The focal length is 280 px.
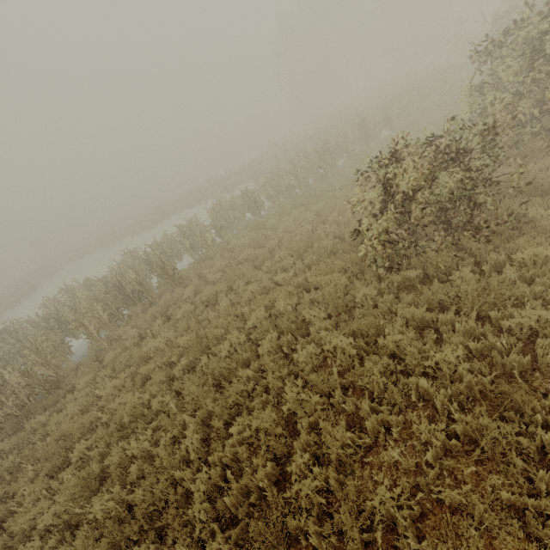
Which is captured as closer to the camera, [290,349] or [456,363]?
[456,363]

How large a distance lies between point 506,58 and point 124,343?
45.8 feet

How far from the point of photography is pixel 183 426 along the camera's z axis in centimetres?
543

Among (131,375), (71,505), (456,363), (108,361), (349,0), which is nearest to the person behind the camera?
(456,363)

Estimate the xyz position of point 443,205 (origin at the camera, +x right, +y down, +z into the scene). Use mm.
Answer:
(3479, -1433, 5695)

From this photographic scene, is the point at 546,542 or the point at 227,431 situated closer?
the point at 546,542

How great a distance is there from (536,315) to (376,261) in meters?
2.65

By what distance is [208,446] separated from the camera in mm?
4965

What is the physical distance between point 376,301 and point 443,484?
10.3 feet

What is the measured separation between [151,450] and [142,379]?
267cm

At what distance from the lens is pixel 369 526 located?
3.15 metres

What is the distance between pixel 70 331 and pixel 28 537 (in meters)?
9.30

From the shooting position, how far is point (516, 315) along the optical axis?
3957 millimetres

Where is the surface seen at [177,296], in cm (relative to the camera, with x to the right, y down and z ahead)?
(-384, 83, 1083)

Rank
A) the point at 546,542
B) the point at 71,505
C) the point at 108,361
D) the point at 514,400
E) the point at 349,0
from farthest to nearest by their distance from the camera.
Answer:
the point at 349,0 > the point at 108,361 > the point at 71,505 > the point at 514,400 > the point at 546,542

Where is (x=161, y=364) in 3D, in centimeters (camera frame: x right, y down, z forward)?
(-305, 243, 743)

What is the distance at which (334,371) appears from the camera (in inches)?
180

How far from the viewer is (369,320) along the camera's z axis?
492cm

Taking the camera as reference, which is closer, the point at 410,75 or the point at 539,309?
the point at 539,309

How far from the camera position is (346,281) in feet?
21.7

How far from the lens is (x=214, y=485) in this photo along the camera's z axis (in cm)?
420
